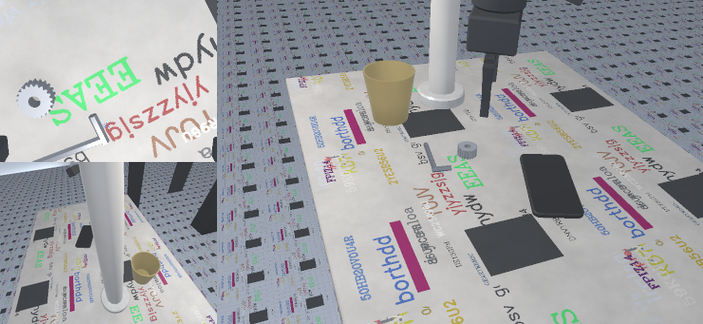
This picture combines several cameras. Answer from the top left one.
Say the depth of the gear at (31, 103). I need it in cm. Answer in a sentence. The range from the camera to the gear at (31, 103) is 28.6 cm.
Where along the depth axis is the hex key at (79, 146), counting from the camera, in cm? Answer in a sentence. In camera coordinates, the hex key at (79, 146) has a depth of 30.2 cm.
If I drew a straight line from the hex key at (79, 146) to the gear at (31, 103), how long would it be, in cm? Answer in a sentence. Measured point to point, the hex key at (79, 146) and the gear at (31, 103) are 5.9 cm apart.
